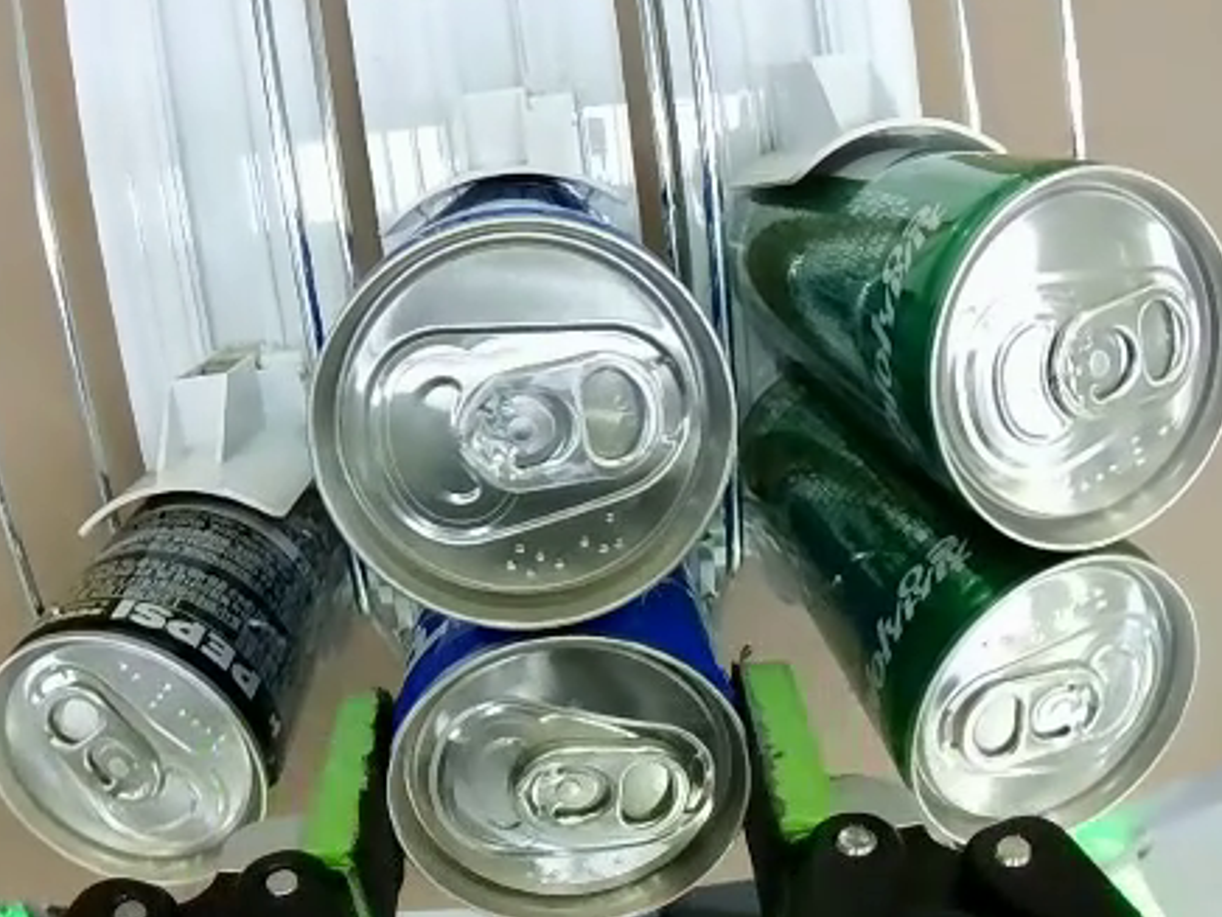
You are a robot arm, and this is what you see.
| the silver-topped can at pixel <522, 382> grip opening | 2 inches |
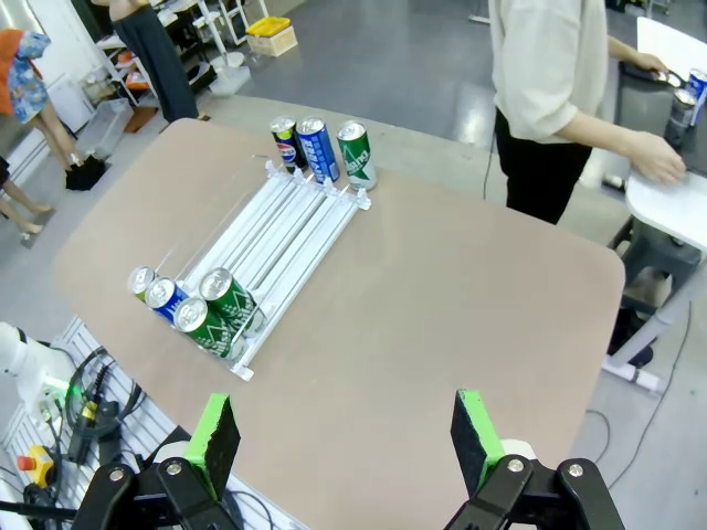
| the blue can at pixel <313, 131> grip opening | 2 inches |
